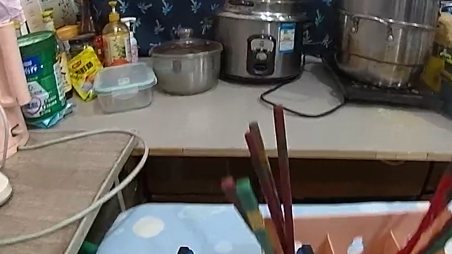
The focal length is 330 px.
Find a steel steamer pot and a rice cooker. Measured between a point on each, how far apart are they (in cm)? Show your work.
Steel steamer pot: pixel (389, 21), depth ≈ 65.8 cm
Rice cooker: pixel (262, 31), depth ≈ 78.0 cm
Difference across the image ≈ 28.7 cm
Depth difference = 78.0 - 65.8 = 12.2 cm
Total distance = sqrt(difference across the image^2 + depth difference^2) = sqrt(28.7^2 + 12.2^2) = 31.2 cm
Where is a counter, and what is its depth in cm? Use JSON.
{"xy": [351, 135], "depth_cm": 64.7}
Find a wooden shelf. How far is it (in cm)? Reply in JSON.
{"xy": [25, 206], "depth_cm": 40.4}
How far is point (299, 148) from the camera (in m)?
0.599
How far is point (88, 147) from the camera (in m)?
0.544
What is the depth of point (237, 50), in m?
0.818
